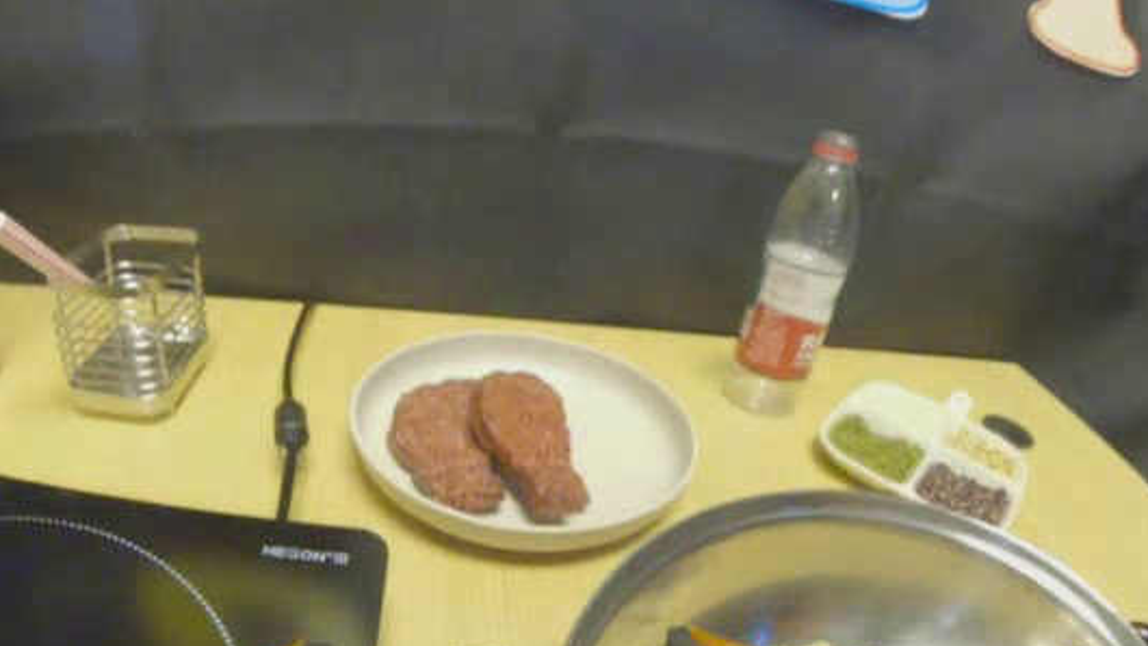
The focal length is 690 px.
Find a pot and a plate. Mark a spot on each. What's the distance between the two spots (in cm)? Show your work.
Pot: pixel (843, 569), depth ≈ 28.3 cm
Plate: pixel (631, 434), depth ≈ 45.4 cm
Difference in the image plane ≈ 9.1 cm
Depth difference = 45.4 − 28.3 = 17.1 cm
Straight-line distance = √(difference in the image plane² + depth difference²) = √(9.1² + 17.1²) = 19.4 cm
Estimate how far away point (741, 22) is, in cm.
49.7
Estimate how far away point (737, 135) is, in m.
0.548
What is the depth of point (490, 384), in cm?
43.9
